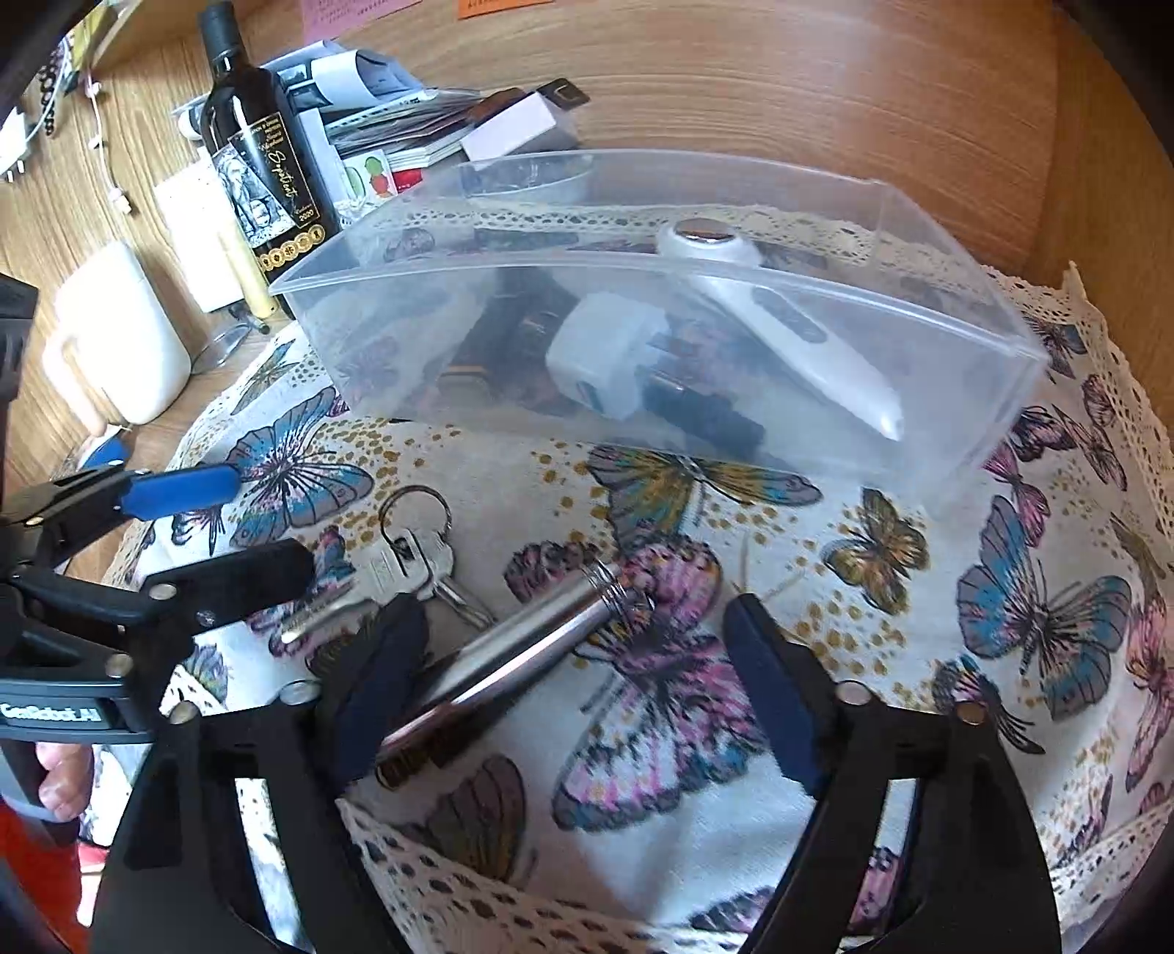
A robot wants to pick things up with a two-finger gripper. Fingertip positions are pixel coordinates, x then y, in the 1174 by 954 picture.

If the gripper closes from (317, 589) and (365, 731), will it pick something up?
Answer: No

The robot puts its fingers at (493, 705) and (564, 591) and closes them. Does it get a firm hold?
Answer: No

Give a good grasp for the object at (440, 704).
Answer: [[484, 602], [569, 707]]

